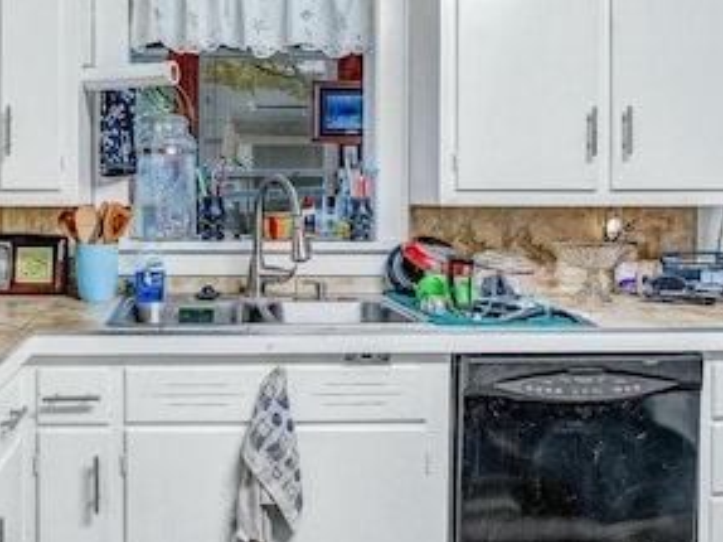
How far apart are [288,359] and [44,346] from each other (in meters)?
0.61

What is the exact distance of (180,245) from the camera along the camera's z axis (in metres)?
2.64

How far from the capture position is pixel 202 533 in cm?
202

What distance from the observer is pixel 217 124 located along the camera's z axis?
2.78 meters

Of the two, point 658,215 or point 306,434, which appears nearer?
point 306,434

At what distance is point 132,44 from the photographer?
8.69 feet

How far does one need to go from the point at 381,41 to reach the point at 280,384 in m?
1.35

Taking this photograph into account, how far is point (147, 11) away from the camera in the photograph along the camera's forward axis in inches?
104

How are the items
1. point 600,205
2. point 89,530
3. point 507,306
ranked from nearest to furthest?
point 89,530
point 507,306
point 600,205

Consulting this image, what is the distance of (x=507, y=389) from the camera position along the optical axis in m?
2.15

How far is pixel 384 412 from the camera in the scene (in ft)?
6.90

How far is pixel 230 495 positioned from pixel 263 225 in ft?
3.13

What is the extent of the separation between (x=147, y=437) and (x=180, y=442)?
8 cm

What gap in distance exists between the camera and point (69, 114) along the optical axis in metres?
2.29

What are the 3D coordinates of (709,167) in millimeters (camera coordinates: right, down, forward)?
(1024, -325, 2675)

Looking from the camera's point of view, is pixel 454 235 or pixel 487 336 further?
pixel 454 235

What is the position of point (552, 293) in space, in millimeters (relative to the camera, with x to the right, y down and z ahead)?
(605, 66, 2835)

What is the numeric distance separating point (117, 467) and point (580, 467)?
1.17m

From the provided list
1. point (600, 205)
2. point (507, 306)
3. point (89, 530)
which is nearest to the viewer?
point (89, 530)

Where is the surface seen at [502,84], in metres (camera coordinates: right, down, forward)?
(0.41, -0.57, 2.51)

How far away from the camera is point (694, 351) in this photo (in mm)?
2277

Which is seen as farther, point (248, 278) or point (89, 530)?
point (248, 278)

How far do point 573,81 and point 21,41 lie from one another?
5.49 ft
